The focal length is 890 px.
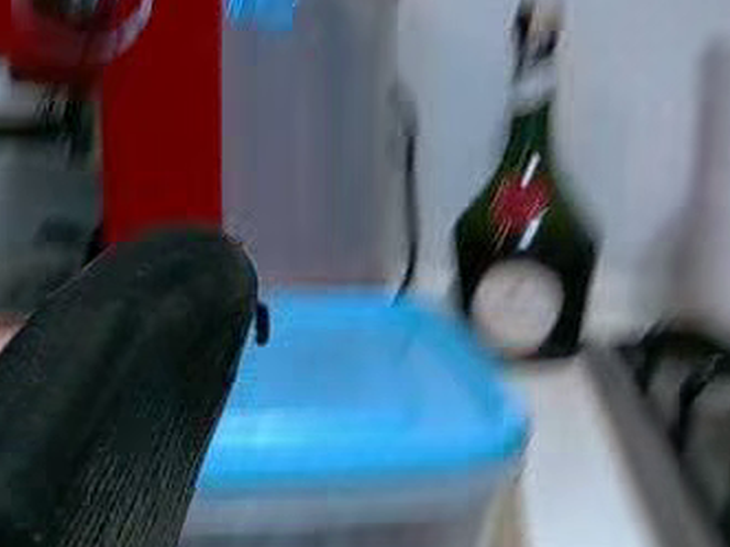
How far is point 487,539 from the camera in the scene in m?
0.241

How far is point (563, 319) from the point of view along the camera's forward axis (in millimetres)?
566

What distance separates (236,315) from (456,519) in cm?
14.8

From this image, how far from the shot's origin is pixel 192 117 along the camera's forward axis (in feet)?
1.493

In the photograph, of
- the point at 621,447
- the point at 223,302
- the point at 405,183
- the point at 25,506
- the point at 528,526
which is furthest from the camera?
the point at 405,183

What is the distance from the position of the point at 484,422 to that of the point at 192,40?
0.939ft

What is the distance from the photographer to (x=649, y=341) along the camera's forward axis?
541 millimetres

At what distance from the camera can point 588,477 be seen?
0.403 metres

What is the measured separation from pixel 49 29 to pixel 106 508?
0.428 metres

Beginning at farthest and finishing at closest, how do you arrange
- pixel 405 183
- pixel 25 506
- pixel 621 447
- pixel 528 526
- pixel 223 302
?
pixel 405 183 > pixel 621 447 > pixel 528 526 > pixel 223 302 > pixel 25 506

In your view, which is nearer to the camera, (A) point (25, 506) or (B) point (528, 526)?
(A) point (25, 506)

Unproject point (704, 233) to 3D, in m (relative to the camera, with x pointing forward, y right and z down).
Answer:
(0.473, 0.187, -0.021)

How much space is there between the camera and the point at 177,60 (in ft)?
1.476

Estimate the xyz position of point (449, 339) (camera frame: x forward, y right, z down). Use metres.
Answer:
(0.330, 0.032, 0.024)

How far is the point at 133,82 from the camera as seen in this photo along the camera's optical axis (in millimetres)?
456

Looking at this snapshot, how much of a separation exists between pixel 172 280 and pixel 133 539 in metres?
0.022

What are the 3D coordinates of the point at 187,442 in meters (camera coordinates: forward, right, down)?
(0.085, -0.016, 0.015)

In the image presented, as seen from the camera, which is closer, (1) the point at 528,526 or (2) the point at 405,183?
(1) the point at 528,526

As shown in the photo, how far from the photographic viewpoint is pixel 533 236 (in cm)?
55.6

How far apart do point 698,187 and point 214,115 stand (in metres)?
0.265

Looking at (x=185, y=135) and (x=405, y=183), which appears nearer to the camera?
(x=185, y=135)

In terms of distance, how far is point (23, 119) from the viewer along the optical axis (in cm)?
53.6
